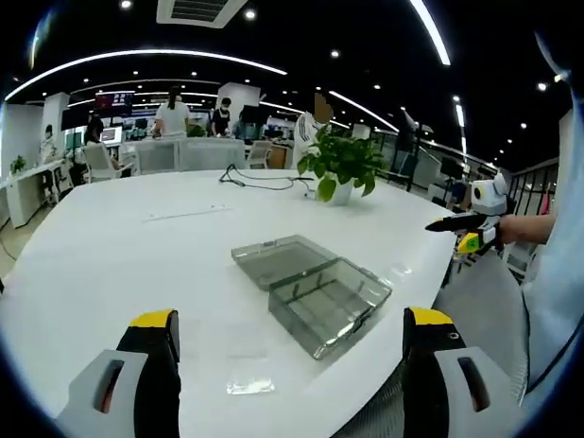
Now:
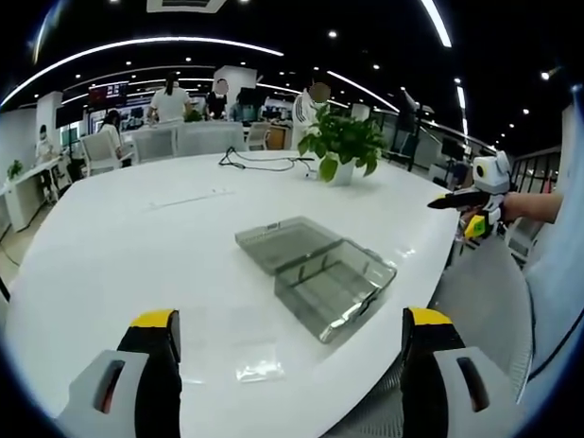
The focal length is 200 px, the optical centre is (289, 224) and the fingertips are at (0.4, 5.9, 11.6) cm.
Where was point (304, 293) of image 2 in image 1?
[298, 310]
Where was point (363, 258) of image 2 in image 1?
[358, 277]
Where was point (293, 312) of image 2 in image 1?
[286, 328]
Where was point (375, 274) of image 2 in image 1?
[370, 293]
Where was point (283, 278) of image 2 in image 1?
[277, 295]
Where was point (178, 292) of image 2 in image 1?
[173, 303]
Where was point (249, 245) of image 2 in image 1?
[245, 261]
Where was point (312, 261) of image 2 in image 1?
[307, 279]
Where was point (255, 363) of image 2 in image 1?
[248, 377]
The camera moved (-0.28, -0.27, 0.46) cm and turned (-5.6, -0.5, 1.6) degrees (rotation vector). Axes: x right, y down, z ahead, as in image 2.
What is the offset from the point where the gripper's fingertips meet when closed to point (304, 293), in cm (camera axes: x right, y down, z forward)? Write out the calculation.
Same point in image 1: (298, 310)
Lens distortion: small
With the camera's turn undone = (298, 310) rotated by (5.6, 0.5, -1.6) degrees = (301, 287)
Parallax in y = 287 − 293 = -6 px, too small to triangulate
Depth ≈ 28.4 cm
Right of the camera ≈ 2.2 cm
Down from the camera ≈ 10.4 cm
From the fingertips = (right, down, depth) − fingertips = (2.2, 10.4, 28.4) − (0.4, 5.9, 11.6) = (1.8, 4.5, 16.8) cm
If I closed now, would that point be between the fingertips? no
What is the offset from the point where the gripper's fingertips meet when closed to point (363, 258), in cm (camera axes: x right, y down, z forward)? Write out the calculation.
Same point in image 1: (358, 277)
Lens distortion: small
With the camera's turn undone = (358, 277) rotated by (5.6, 0.5, -1.6) degrees = (360, 255)
Parallax in x = 360 − 363 = -3 px, too small to triangulate
Depth ≈ 32.4 cm
Right of the camera ≈ 12.7 cm
Down from the camera ≈ 6.0 cm
From the fingertips = (right, down, depth) − fingertips = (12.7, 6.0, 32.4) − (0.4, 5.9, 11.6) = (12.3, 0.1, 20.8) cm
If I closed now, would that point be between the fingertips? no
